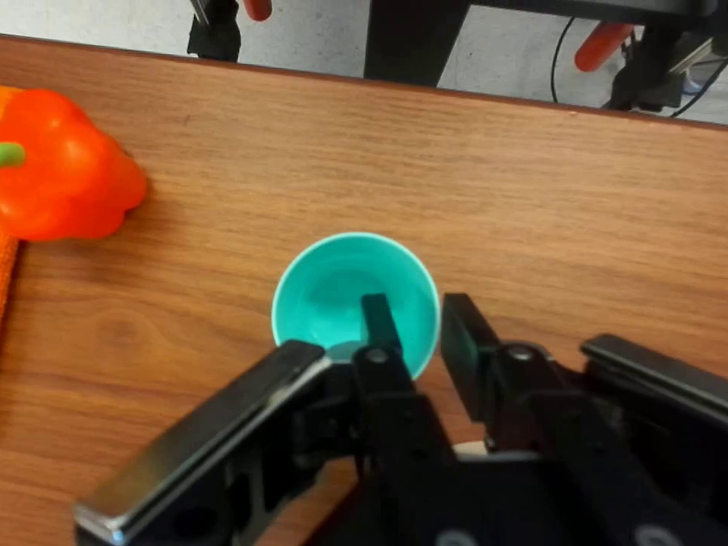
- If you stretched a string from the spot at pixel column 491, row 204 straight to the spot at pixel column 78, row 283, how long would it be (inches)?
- about 7.1 inches
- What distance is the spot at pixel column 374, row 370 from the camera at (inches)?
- about 4.8 inches
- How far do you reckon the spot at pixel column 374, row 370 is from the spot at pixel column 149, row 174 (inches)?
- about 6.5 inches
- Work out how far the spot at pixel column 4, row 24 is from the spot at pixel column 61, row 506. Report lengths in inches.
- about 44.8 inches
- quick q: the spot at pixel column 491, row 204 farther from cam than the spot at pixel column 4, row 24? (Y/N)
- N
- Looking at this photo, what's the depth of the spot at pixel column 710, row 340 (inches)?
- about 9.4 inches
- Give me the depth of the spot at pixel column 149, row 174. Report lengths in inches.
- about 9.4 inches
